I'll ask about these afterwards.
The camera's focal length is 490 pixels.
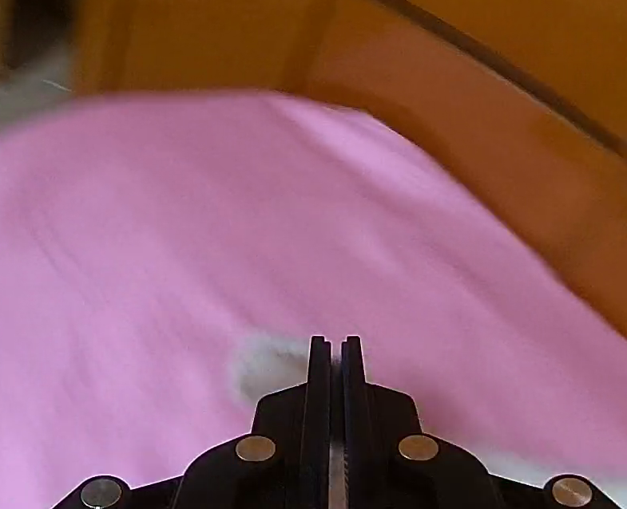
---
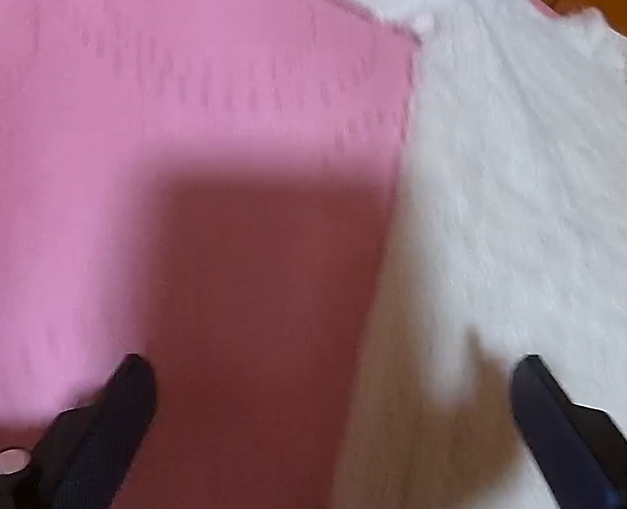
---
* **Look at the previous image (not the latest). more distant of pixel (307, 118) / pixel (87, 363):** Pixel (307, 118).
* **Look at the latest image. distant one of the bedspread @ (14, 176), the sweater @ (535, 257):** The sweater.
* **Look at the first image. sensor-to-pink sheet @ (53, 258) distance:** 25.5 centimetres.
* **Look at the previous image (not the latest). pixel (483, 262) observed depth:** 44.0 centimetres.
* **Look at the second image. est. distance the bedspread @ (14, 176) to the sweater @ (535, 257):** 19.8 centimetres.
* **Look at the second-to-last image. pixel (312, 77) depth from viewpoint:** 60.4 centimetres.
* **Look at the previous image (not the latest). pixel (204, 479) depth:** 7.1 centimetres.
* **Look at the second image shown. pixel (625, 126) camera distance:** 30.9 centimetres.
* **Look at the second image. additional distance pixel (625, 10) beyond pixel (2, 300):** 31.4 centimetres.
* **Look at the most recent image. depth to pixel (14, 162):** 12.6 centimetres.
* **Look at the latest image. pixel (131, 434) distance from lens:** 9.6 centimetres.
